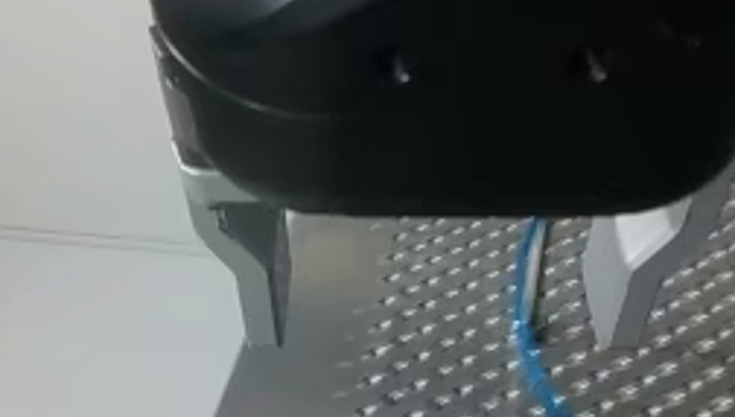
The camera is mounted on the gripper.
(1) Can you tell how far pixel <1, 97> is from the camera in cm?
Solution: The distance from the camera to pixel <1, 97> is 156 cm.
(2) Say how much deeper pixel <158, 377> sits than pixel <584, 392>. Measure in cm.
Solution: The distance from the camera to pixel <158, 377> minus the distance to pixel <584, 392> comes out to 99 cm.
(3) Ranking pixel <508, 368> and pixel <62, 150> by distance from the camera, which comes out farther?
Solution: Of pixel <508, 368> and pixel <62, 150>, the camera is farther from pixel <62, 150>.
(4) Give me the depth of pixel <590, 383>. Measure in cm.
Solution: Pixel <590, 383> is at a depth of 39 cm.
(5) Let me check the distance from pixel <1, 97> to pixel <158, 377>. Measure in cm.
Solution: Straight-line distance, pixel <1, 97> to pixel <158, 377>: 57 cm.
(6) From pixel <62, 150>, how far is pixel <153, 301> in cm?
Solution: distance from pixel <62, 150> to pixel <153, 301> is roughly 32 cm
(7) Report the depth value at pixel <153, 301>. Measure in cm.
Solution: From where the picture was taken, pixel <153, 301> is about 154 cm away.
